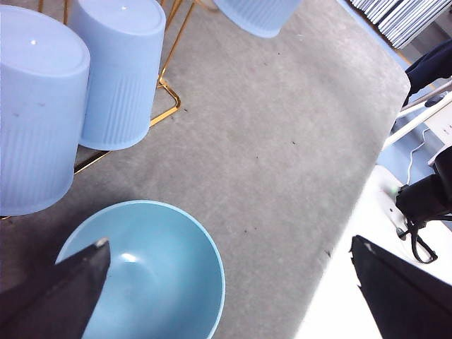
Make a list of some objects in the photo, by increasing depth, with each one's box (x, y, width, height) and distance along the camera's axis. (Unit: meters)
light blue cup: [0, 5, 90, 210], 0.159 m
light blue cup: [68, 0, 97, 150], 0.200 m
light blue cup: [56, 201, 169, 138], 0.273 m

